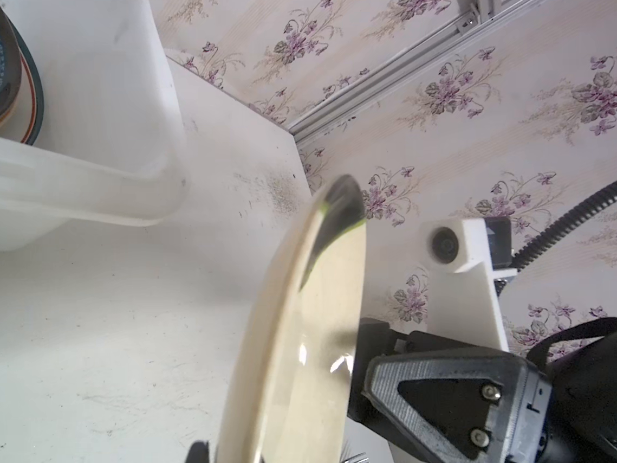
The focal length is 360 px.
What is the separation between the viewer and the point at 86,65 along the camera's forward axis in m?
0.23

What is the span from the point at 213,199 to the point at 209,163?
0.06 m

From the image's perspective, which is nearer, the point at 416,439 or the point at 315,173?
the point at 416,439

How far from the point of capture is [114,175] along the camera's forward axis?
14.6 centimetres

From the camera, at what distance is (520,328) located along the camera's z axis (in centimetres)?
73.0

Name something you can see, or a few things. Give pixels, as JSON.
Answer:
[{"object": "cream plate", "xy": [298, 382]}]

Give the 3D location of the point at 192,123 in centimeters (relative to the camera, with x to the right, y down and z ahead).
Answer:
(-16.2, -13.9, 48.8)

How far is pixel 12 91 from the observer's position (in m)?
0.21

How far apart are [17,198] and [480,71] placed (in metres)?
0.82

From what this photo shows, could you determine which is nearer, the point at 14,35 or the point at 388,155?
the point at 14,35

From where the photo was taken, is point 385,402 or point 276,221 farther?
point 276,221

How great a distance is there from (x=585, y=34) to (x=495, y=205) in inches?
10.79

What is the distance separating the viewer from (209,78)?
619 mm

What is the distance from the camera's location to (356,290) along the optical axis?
0.609 feet

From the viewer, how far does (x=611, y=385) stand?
0.25 metres

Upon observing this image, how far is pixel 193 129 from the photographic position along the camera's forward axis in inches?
19.11

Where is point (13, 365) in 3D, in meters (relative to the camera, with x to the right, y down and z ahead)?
(-0.189, 0.081, 0.195)

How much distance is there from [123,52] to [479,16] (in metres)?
0.70
